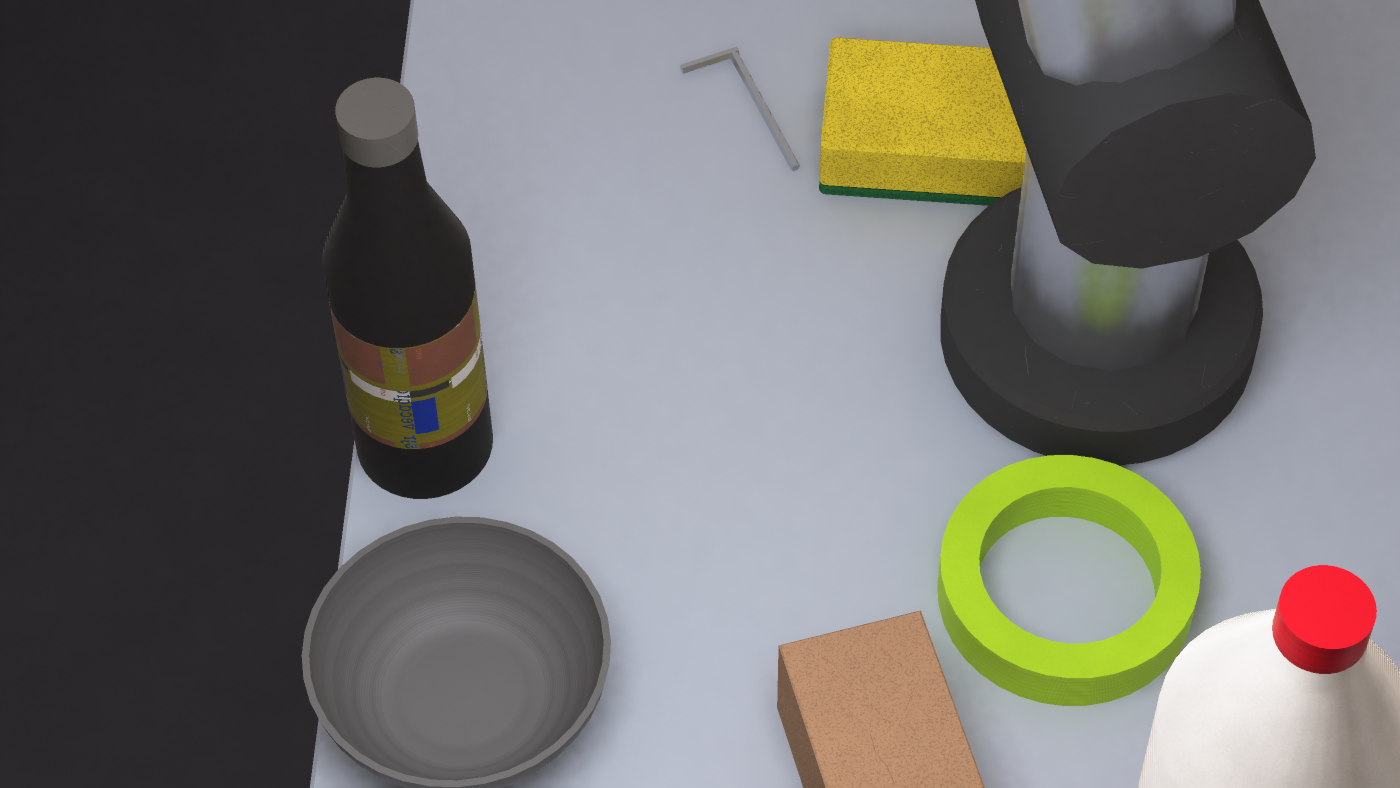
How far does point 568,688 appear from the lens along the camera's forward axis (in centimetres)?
130.4

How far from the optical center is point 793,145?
1.477 meters

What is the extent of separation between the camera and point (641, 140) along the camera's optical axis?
1479 millimetres

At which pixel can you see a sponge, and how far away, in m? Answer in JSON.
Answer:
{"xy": [918, 124], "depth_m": 1.436}

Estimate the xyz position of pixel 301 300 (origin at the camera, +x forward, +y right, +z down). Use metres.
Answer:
(2.306, -0.290, -0.068)

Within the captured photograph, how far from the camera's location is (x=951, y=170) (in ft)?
4.710

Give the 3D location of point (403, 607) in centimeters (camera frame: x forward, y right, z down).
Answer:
(132.6, -12.4, 8.9)

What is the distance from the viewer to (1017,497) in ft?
4.395

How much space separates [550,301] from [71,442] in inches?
35.34

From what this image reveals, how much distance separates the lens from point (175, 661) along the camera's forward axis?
2.140 metres

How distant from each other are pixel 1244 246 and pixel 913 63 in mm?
173

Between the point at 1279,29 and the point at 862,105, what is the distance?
219mm

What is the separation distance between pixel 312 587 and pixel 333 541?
39 millimetres

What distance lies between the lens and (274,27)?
245.1 centimetres

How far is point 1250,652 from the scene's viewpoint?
1.007m

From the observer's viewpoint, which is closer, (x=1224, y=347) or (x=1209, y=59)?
(x=1209, y=59)

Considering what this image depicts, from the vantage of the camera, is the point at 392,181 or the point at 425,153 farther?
the point at 425,153

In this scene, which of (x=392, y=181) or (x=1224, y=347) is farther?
(x=1224, y=347)
